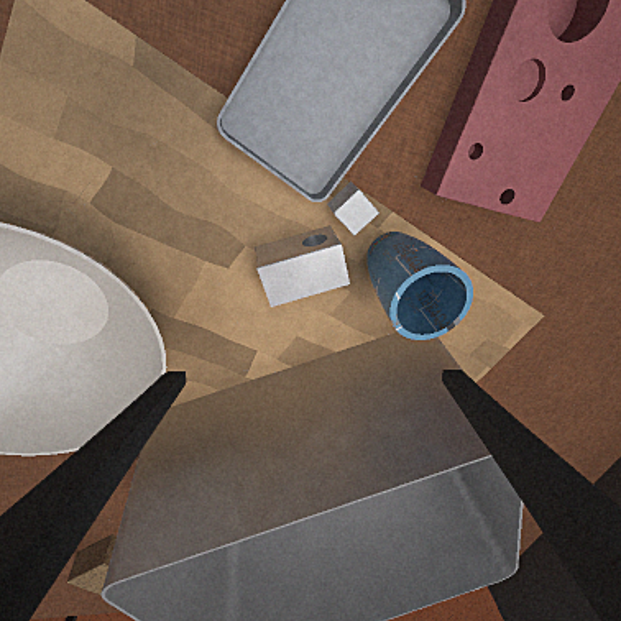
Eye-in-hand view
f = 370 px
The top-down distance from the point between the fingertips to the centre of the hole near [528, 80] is 7.4 inches.
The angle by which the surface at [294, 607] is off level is 90°.
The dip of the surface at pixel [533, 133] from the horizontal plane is 0°.
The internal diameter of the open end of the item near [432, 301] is 2.0 inches.
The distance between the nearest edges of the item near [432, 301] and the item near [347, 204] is 0.9 inches.
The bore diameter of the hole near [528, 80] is 1.0 inches.
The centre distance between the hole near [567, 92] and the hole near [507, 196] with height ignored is 2.9 inches.
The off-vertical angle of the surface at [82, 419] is 35°.
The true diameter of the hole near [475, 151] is 0.4 inches.
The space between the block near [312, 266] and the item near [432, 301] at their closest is 0.7 inches.
